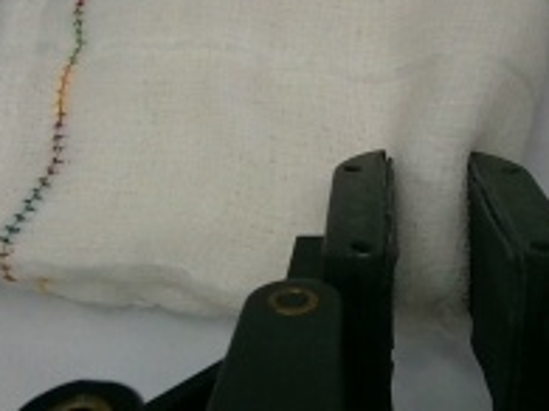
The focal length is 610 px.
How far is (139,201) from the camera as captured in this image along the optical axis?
4.70 inches

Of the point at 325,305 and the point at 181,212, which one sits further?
the point at 181,212

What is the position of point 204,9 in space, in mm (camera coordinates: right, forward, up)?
(-15, 133, 42)

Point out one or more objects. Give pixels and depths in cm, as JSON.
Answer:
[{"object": "cloth", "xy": [271, 66], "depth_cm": 12.1}]

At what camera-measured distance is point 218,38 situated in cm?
12.8

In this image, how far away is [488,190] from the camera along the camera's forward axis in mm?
84

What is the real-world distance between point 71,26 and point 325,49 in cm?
6.5

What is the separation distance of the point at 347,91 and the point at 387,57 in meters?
0.010

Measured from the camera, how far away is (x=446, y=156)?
0.311 feet

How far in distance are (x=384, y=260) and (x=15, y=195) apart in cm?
8.6

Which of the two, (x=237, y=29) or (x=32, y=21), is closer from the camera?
(x=237, y=29)

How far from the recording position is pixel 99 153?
127 mm

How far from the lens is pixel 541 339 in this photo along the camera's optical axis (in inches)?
2.82

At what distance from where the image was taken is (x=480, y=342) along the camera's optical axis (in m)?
0.085

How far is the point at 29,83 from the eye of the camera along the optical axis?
0.479 ft

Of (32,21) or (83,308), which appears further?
(32,21)

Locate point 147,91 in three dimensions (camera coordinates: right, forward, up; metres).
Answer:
(-0.025, 0.128, 0.023)

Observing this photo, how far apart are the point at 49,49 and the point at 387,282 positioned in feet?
0.357
